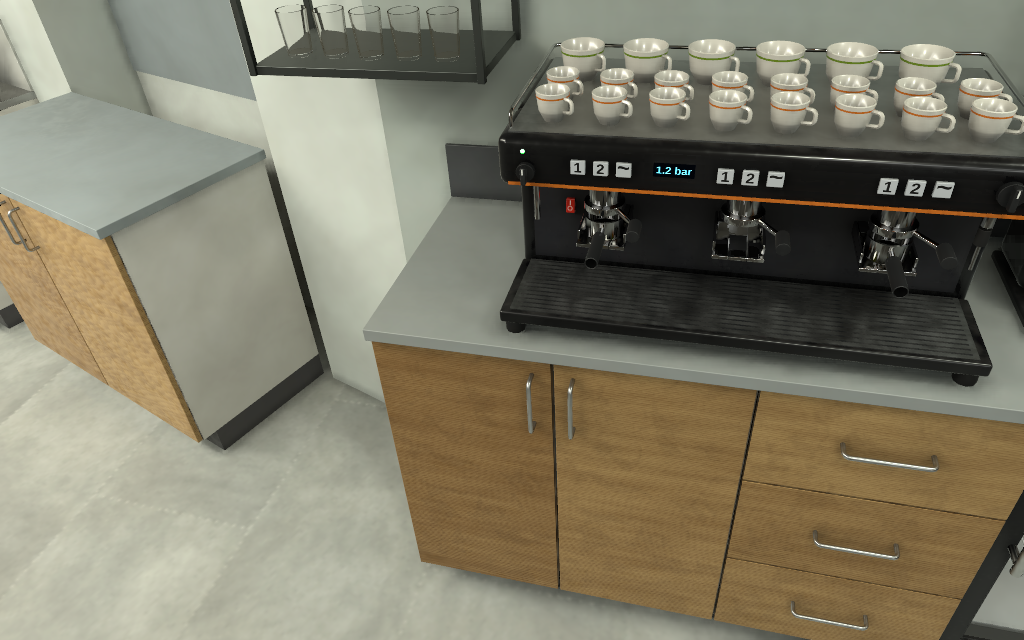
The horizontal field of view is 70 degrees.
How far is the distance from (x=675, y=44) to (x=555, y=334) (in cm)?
69.9

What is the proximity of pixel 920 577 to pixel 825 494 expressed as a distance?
12.56 inches

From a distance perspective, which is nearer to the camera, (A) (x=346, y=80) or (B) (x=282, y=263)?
(A) (x=346, y=80)

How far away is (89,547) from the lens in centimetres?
228.3

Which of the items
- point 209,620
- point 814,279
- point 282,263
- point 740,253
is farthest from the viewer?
point 282,263

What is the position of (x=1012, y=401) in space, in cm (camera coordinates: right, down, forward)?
(86.2, 14.0, 125.8)

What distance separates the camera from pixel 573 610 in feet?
6.633

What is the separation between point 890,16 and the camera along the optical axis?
1.463 meters

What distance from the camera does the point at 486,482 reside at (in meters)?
1.762

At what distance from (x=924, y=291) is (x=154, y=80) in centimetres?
290.0

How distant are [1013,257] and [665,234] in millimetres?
718

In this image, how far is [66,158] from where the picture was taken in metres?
2.327

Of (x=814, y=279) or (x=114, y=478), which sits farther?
(x=114, y=478)

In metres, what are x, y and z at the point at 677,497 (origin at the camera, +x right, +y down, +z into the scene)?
(0.367, 0.394, 1.621)

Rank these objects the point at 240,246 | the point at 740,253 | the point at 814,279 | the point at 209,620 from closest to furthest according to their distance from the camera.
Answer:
the point at 740,253 → the point at 814,279 → the point at 209,620 → the point at 240,246

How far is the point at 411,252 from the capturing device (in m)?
2.138

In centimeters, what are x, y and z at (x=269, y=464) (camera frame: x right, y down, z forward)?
(-83.5, 49.8, 251.6)

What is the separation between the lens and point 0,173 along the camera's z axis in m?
2.264

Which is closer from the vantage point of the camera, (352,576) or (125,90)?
(352,576)

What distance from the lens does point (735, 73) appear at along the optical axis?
1.313 metres

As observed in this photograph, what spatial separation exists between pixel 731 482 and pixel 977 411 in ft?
1.580

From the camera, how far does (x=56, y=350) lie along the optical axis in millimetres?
2895

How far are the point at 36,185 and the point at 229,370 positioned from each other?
794 millimetres
